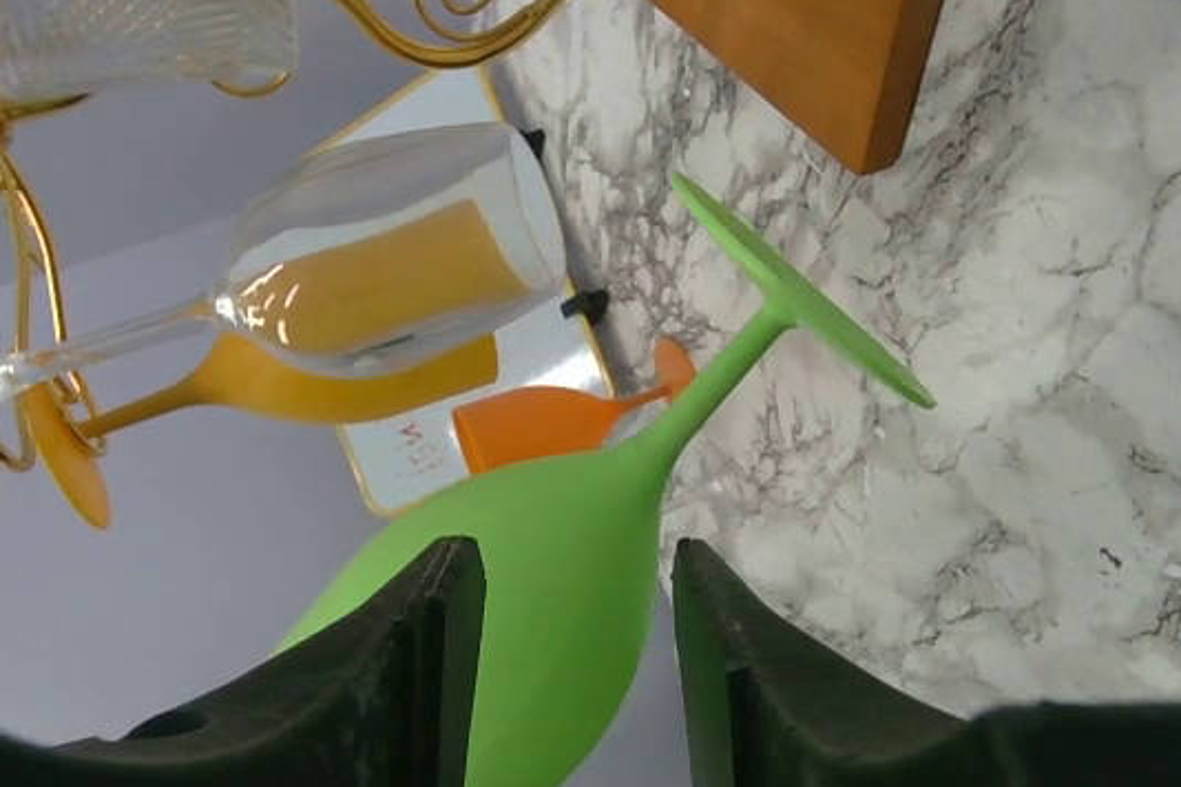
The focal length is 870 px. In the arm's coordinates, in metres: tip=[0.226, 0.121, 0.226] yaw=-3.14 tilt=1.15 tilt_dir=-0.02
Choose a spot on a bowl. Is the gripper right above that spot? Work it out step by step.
Bowl: pixel (558, 571)
Where the gripper would land: right of the image
Gap right in the image ≈ -0.020 m
Gap up in the image ≈ -0.034 m
Image right, in the arm's axes = (cos(yaw), sin(yaw)) = (cos(-3.14), sin(-3.14)) = (-1.000, -0.002)
Image up, in the arm's axes = (-sin(yaw), cos(yaw)) = (0.002, -1.000)
Move = gap right × image right + gap up × image up = -0.020 × (-1.000, -0.002) + (-0.034) × (0.002, -1.000) = (0.020, 0.034) m
Goal = tip + move = (0.226, 0.121) + (0.020, 0.034) = (0.246, 0.155) m
Length of the move = √(0.020² + 0.034²) = 0.039 m
Lined up (within 0.02 m)? 0.039 ≥ 0.02, so no
